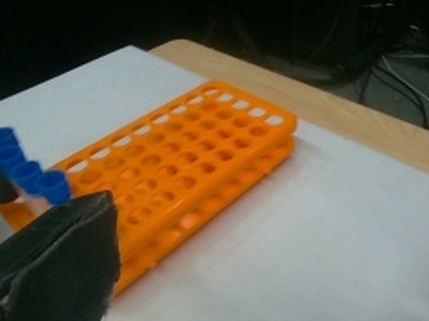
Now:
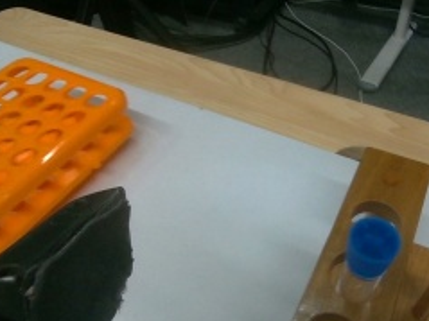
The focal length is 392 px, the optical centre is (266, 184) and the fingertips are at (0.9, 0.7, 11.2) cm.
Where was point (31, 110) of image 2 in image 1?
[222, 122]
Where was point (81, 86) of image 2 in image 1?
[260, 108]
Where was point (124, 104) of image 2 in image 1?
[295, 126]
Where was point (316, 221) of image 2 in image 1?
out of view
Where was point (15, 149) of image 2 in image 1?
[213, 150]
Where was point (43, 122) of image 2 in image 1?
[232, 133]
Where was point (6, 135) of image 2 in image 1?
[204, 139]
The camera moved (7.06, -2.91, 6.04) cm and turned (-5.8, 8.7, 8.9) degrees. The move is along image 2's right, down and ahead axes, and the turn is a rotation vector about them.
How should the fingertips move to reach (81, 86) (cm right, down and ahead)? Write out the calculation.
Same point in image 1: (260, 108)
Lens distortion: small
Without the rotation = (260, 108) rotated by (5.8, -8.7, -8.9) degrees = (184, 71)
Disparity in x = 184 - 81 = 103 px
Pixels from centre = 184 - 266 = -82 px
Depth = (focal length * move right - pixels from centre * move ahead) / disparity = (392 * 7.06 - (-82) * 6.04) / 103 = (2767.52 - (-495.28)) / 103 = 3262.8 / 103 = 31.7 cm
Right of the camera = (x - centre x) * depth / focal length = (81 - 266) * 31.7 / 392 = -15.0 cm
Down from the camera = (y - centre y) * depth / focal length = (86 - 184) * 31.7 / 392 = -7.9 cm
Offset = (right, down, depth) - fingertips = (-15.0, -7.9, 31.7) - (0.9, 0.7, 11.2) = (-15.9, -8.6, 20.5) cm
If I closed now, would that point be between the fingertips? no
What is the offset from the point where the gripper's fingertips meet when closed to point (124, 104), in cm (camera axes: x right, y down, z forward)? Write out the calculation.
Same point in image 1: (295, 126)
Lens distortion: small
Without the rotation = (295, 126) rotated by (5.8, -8.7, -8.9) degrees = (223, 85)
Disparity in x = 223 - 124 = 99 px
Pixels from centre = 223 - 266 = -43 px
Depth = (focal length * move right - pixels from centre * move ahead) / disparity = (392 * 7.06 - (-43) * 6.04) / 99 = (2767.52 - (-259.72)) / 99 = 3027.24 / 99 = 30.6 cm
Right of the camera = (x - centre x) * depth / focal length = (124 - 266) * 30.6 / 392 = -11.1 cm
Down from the camera = (y - centre y) * depth / focal length = (104 - 184) * 30.6 / 392 = -6.2 cm
Offset = (right, down, depth) - fingertips = (-11.1, -6.2, 30.6) - (0.9, 0.7, 11.2) = (-12.0, -6.9, 19.4) cm
If I closed now, would that point be between the fingertips? no
